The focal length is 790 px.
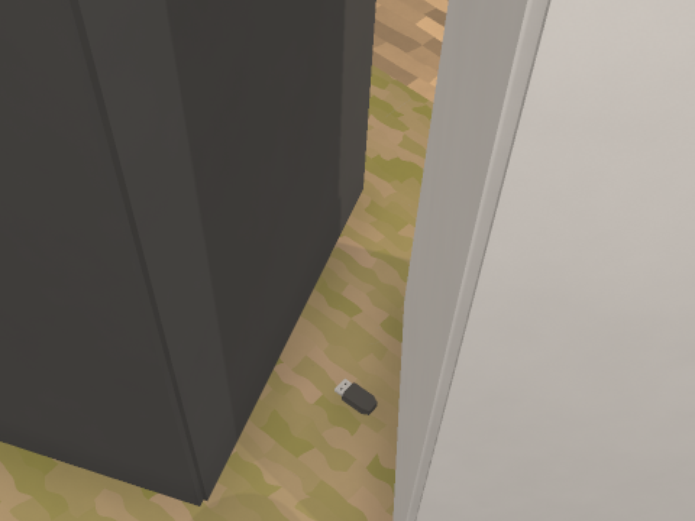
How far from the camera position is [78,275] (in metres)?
0.409

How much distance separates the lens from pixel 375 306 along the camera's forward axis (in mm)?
727

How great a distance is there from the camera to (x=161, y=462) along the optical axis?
558 mm

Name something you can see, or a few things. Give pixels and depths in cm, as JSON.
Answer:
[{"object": "plug", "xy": [356, 397], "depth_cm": 65.2}]

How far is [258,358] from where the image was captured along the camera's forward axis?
625 mm

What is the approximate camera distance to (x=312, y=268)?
2.330 ft

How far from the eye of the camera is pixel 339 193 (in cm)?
73.0

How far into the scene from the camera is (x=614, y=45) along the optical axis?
20.3cm

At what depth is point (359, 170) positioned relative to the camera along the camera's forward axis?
784 millimetres
